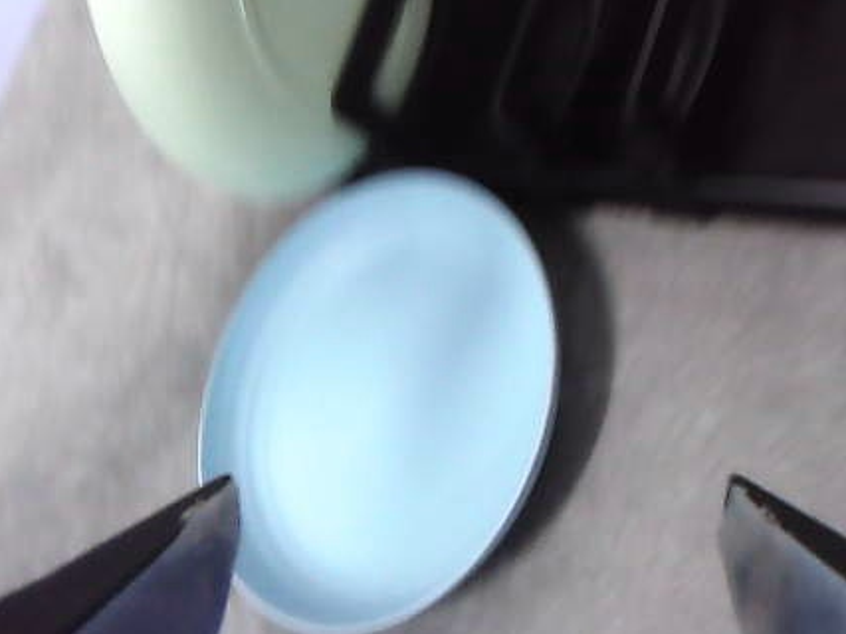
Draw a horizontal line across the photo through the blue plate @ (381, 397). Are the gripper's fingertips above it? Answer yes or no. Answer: no
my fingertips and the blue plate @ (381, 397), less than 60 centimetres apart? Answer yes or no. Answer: yes
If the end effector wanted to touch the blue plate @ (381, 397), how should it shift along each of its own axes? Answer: 4.6 centimetres to the left, 10.4 centimetres down, 25.1 centimetres forward
